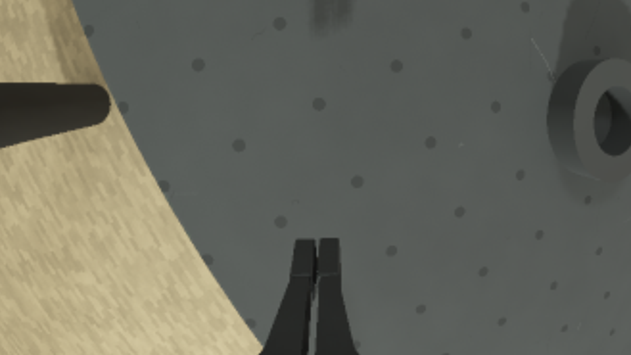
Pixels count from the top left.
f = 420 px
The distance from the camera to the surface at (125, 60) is 14.2 centimetres.
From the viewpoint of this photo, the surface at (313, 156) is 15.8 centimetres away.
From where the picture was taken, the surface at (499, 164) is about 16.8 centimetres away.
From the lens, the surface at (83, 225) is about 86.7 centimetres away.
